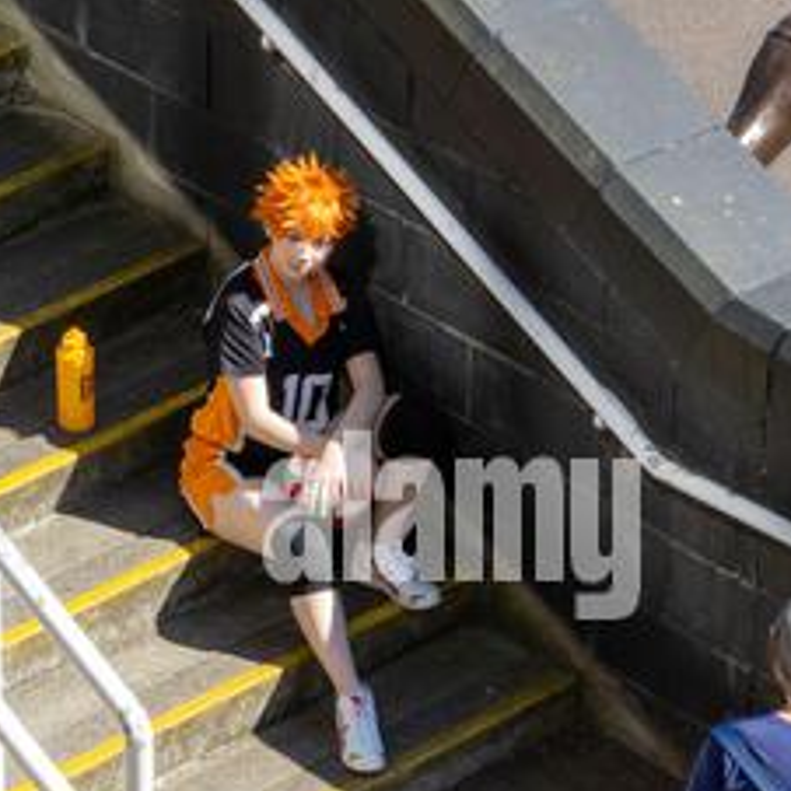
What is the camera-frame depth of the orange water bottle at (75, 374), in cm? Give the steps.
Opposite edges: (75, 325), (75, 436)
Actual size across the view ≈ 30.5 cm
Size in the image = 436 − 325 = 111 px
Focal length ≈ 4200 px
Depth = focal length × actual size ÷ size in the image = 4200 × 30.5 ÷ 111 = 1154.1 cm
